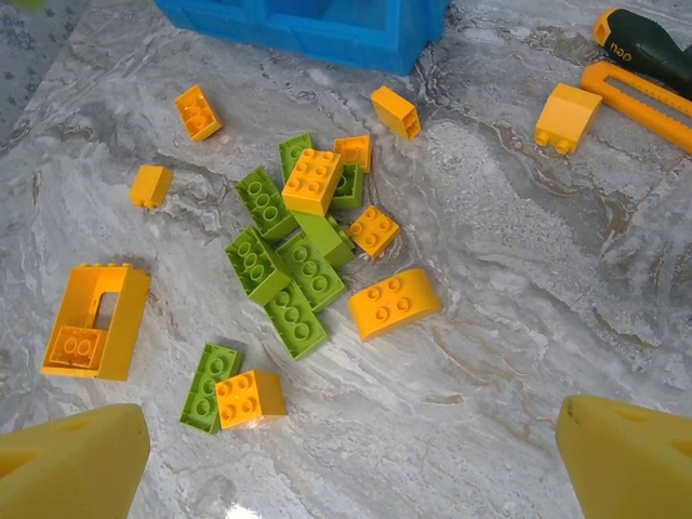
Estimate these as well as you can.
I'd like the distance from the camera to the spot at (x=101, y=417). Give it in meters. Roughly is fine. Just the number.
0.08
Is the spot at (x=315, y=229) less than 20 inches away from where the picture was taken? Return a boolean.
true
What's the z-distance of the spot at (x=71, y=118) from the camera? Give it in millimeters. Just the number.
531
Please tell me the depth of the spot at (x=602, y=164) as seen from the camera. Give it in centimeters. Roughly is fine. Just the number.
30
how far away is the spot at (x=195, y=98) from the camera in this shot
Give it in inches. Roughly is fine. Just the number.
17
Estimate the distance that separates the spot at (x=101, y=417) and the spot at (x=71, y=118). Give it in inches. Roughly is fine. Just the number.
23
